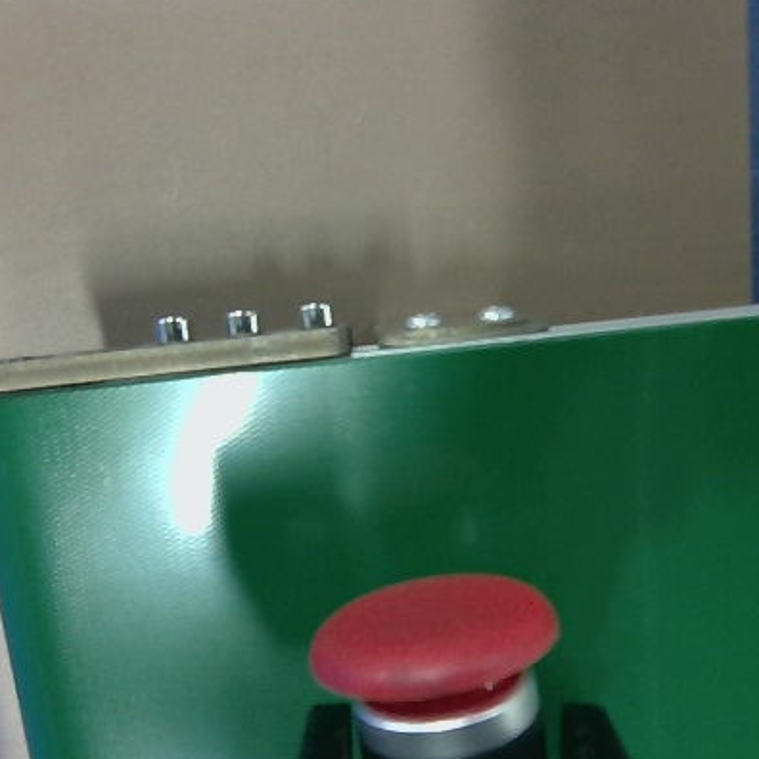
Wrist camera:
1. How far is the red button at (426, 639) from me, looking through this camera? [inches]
5.7 in
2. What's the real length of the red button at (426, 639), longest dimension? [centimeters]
4.2 cm
